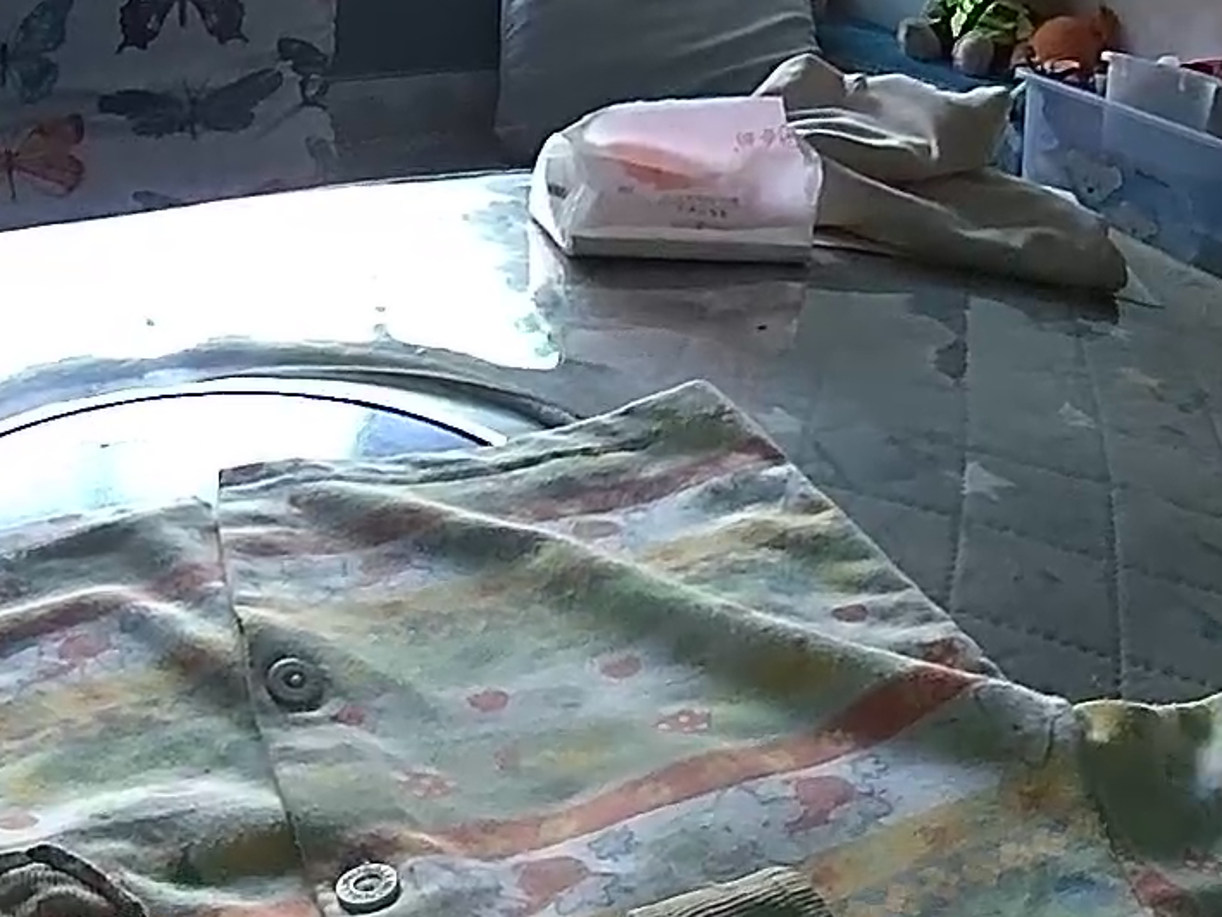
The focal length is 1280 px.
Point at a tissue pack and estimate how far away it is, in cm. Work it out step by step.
Pixel: (685, 185)
Opposite edges: (533, 180), (821, 180)
Apparent size = 821 - 533 = 288 px
Physical size ≈ 13.5 cm
Distance = focal length · physical size / apparent size = 1280 · 13.5 / 288 = 60.0 cm
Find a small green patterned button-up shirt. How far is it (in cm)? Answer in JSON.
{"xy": [495, 788], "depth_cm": 27.2}
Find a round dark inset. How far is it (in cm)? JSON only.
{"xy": [185, 443], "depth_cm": 40.6}
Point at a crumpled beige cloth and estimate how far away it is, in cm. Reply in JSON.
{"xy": [943, 168], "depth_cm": 64.5}
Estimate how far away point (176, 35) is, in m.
1.658
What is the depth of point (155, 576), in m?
0.333
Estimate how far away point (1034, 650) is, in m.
0.328
